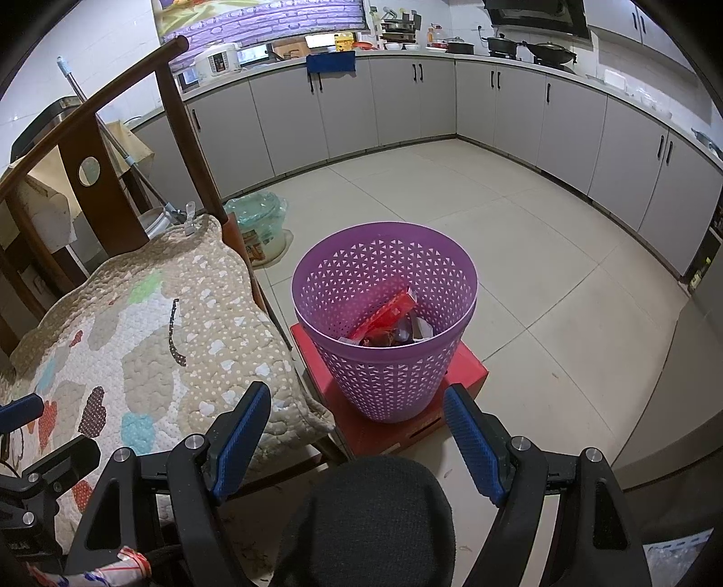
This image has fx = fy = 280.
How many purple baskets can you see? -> I can see one purple basket.
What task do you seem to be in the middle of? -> Probably handling or filling a waste basket
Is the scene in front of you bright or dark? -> Fairly bright and evenly lit
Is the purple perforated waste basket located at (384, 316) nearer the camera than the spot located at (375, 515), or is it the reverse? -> the spot located at (375, 515)
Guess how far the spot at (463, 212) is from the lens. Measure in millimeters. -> 1124 millimetres
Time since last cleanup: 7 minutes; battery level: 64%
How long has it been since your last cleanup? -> 7 minutes
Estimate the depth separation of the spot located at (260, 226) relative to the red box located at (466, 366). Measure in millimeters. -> 423 millimetres
